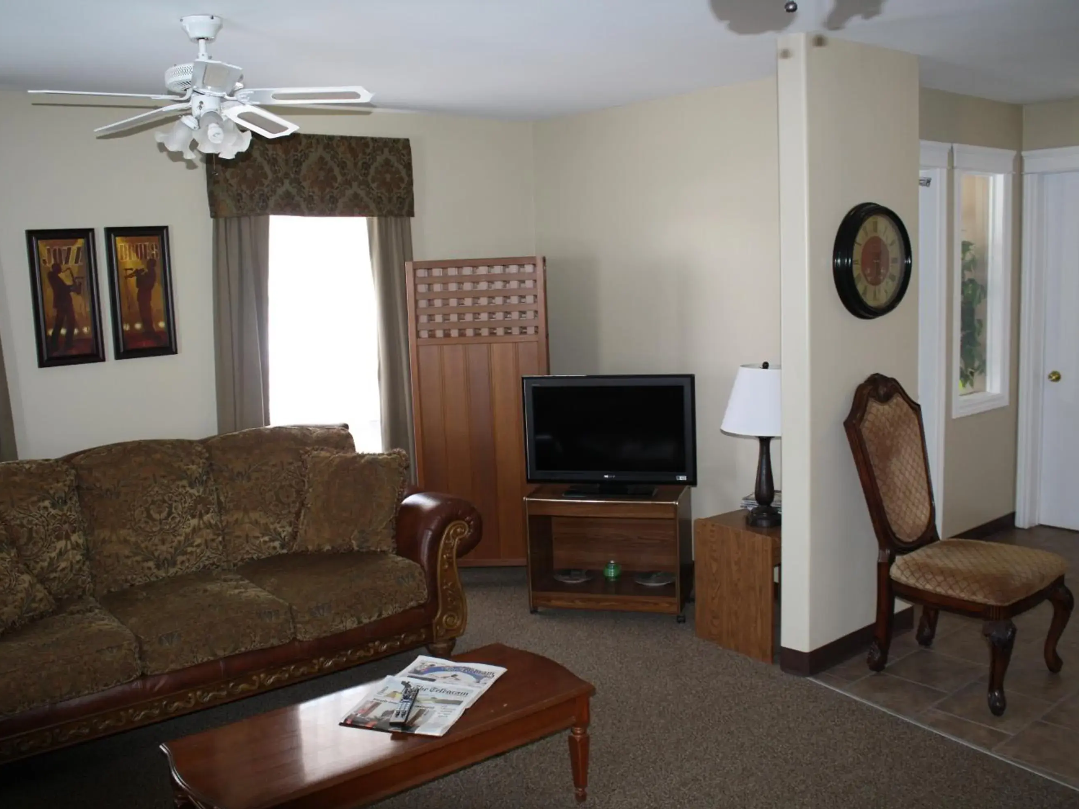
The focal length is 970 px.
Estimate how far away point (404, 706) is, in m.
2.799
